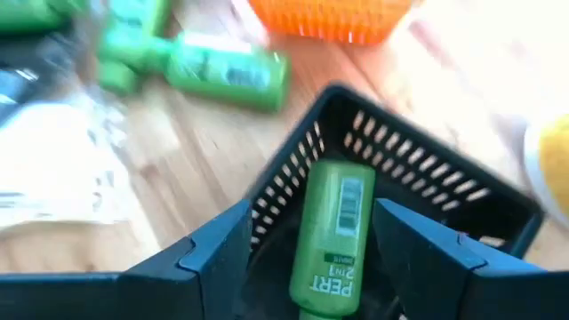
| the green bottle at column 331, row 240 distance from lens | 6 in |
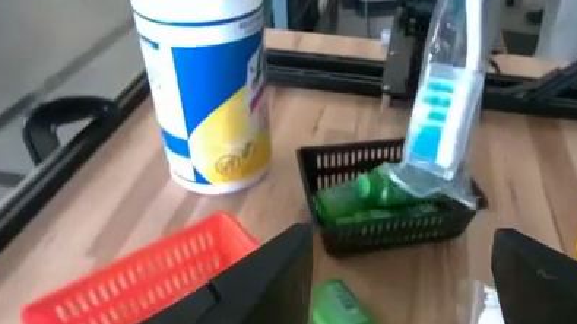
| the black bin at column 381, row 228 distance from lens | 16 in |
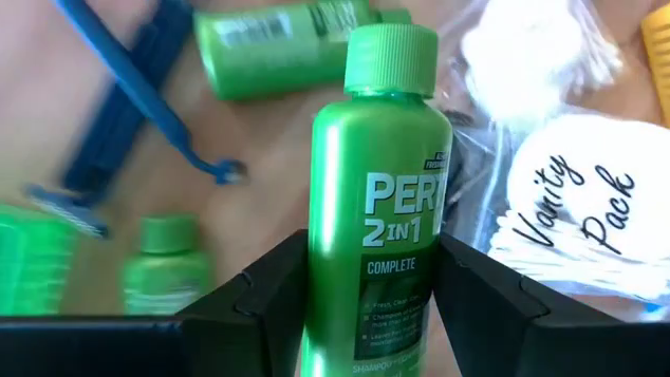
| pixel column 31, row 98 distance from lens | 6 in |
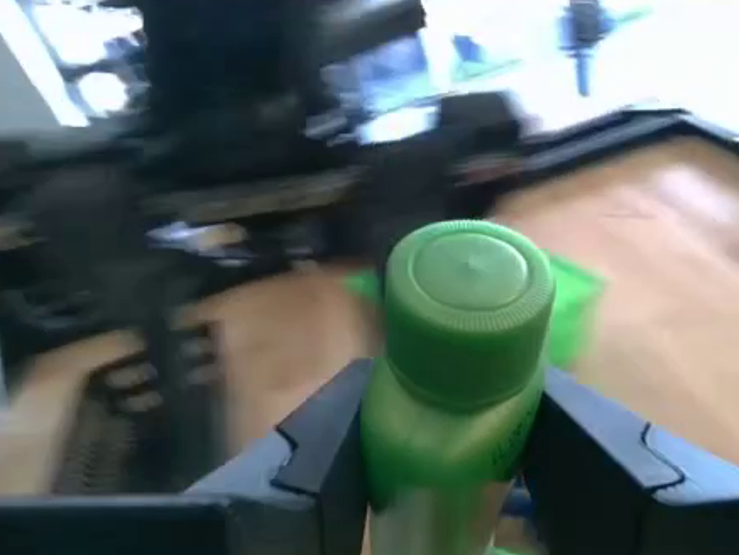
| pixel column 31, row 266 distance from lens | 7 in |
